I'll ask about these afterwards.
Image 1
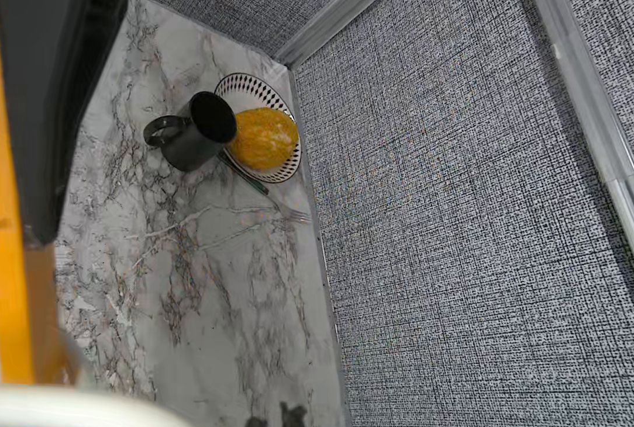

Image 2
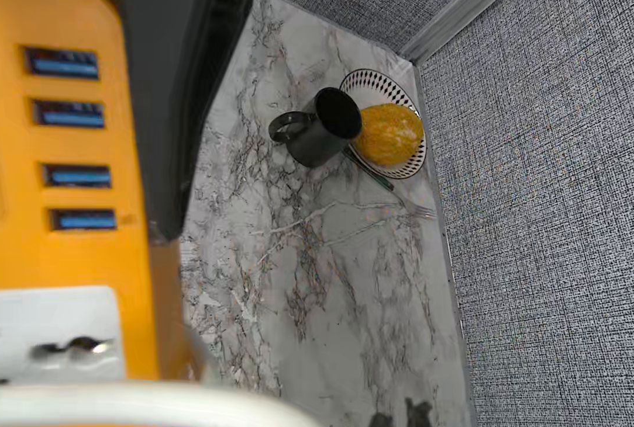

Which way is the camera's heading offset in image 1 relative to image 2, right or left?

Right.

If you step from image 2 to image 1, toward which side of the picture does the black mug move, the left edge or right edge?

Left edge.

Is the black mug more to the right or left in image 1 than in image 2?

Left.

